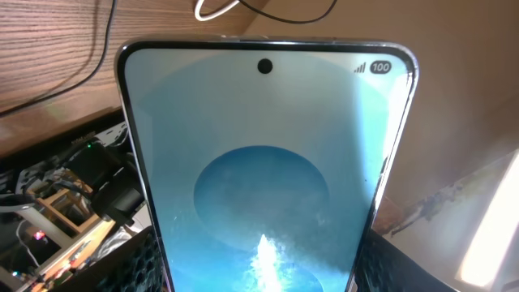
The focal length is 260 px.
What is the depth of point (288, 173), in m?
0.075
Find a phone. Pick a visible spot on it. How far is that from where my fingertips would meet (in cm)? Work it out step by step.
Where the fingertips would meet: pixel (257, 239), depth ≈ 9.5 cm
Phone: pixel (265, 118), depth ≈ 6.7 cm
Forward = object depth − fingertip depth = 6.7 − 9.5 = -2.8 cm
Right of the fingertips ≈ 0.2 cm
Down from the fingertips ≈ -4.1 cm
Distance = √(forward² + right² + down²) = √((-2.8)² + 0.2² + (-4.1)²) = 5.0 cm
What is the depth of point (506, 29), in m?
0.609
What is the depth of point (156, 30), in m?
0.395
